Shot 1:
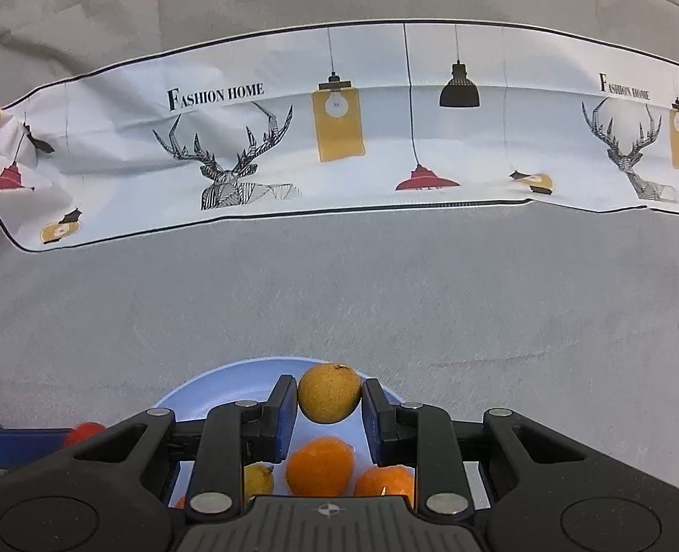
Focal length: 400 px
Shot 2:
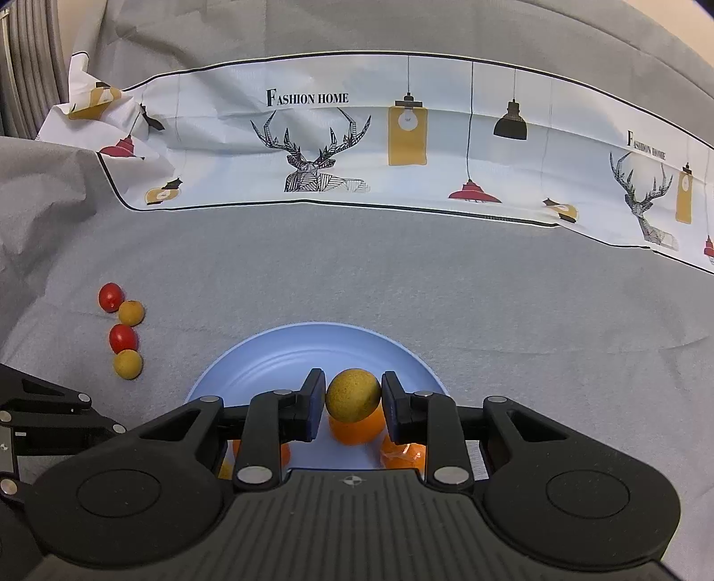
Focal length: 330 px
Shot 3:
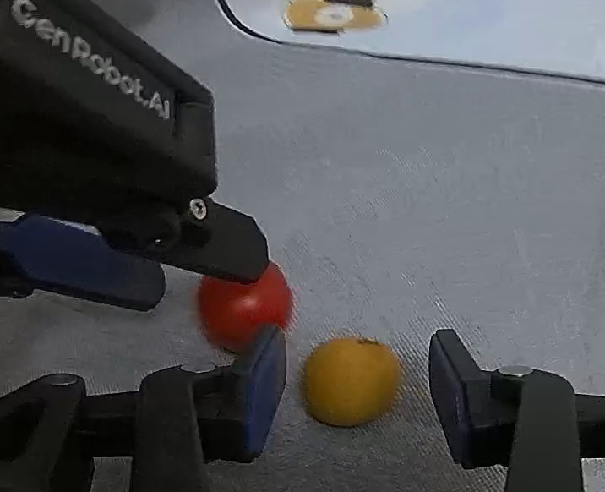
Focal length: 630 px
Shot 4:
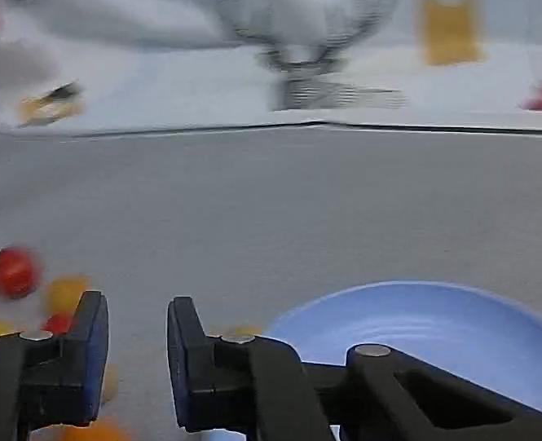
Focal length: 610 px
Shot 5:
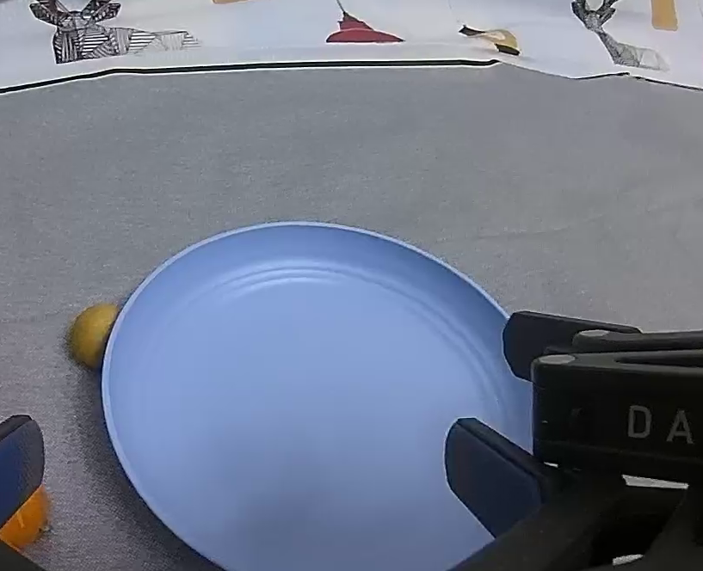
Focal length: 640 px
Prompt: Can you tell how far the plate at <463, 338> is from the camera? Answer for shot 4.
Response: about 0.322 metres

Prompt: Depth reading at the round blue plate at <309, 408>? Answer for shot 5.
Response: about 0.284 metres

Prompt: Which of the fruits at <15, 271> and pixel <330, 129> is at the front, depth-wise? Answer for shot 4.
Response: the fruits at <15, 271>

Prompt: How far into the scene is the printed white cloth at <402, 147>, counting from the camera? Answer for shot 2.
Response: about 0.492 metres

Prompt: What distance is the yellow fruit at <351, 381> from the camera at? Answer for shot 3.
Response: about 0.173 metres

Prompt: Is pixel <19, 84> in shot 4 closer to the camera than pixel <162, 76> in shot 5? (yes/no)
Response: no

